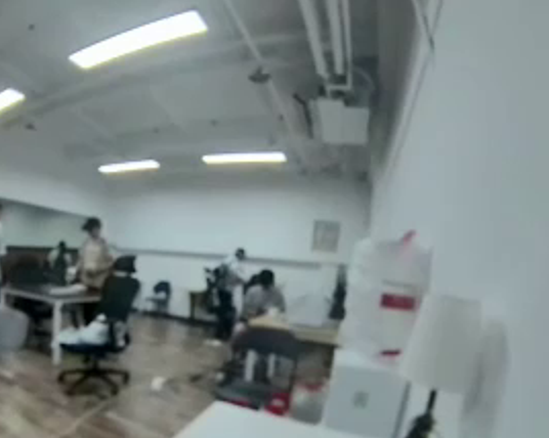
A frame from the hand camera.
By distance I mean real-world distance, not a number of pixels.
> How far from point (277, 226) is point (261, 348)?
roughly 3.960 meters
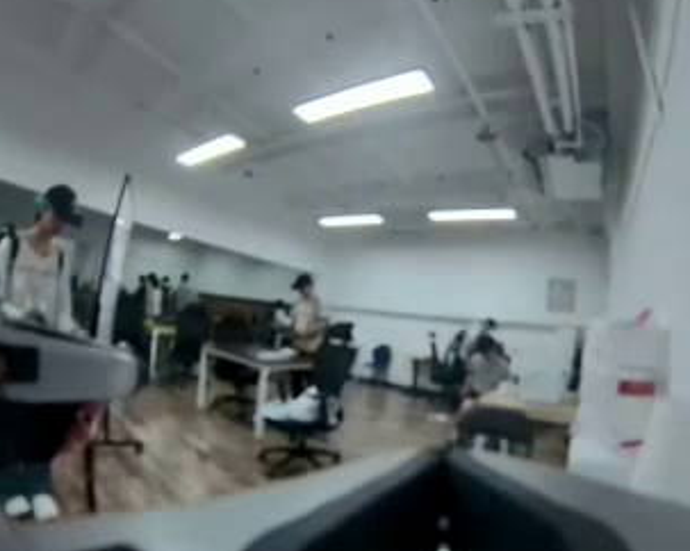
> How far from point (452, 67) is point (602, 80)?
roughly 1.373 meters
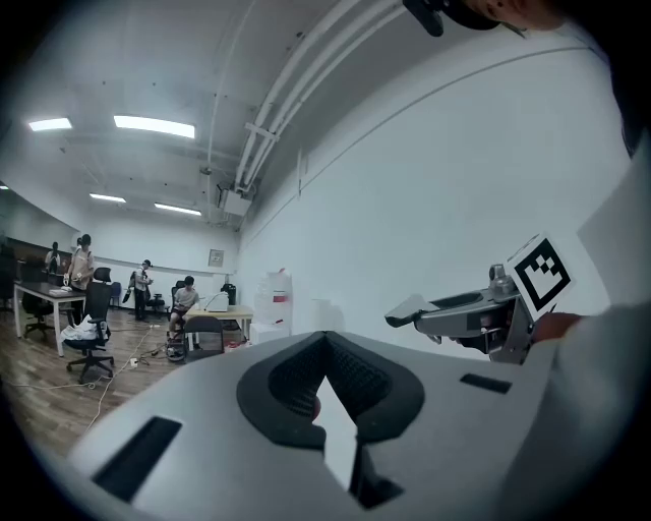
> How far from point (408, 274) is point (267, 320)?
roughly 1.160 meters
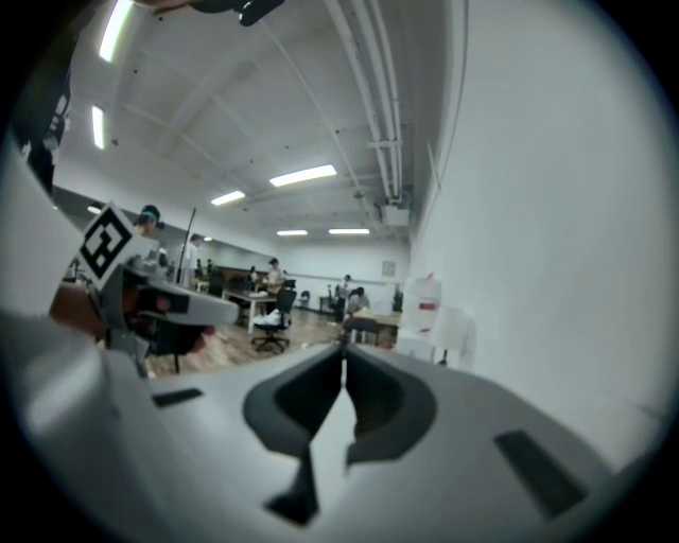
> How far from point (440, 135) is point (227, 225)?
roughly 6.149 meters
